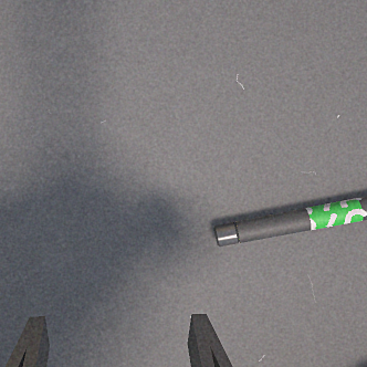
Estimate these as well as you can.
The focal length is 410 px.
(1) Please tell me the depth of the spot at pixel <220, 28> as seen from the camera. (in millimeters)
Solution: ~188 millimeters
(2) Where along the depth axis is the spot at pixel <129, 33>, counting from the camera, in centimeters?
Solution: ~18.9 centimeters
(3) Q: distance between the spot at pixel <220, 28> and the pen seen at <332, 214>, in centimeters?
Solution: ~9.6 centimeters
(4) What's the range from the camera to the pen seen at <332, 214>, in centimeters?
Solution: ~19.1 centimeters
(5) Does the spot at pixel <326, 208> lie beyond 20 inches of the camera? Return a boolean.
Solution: false
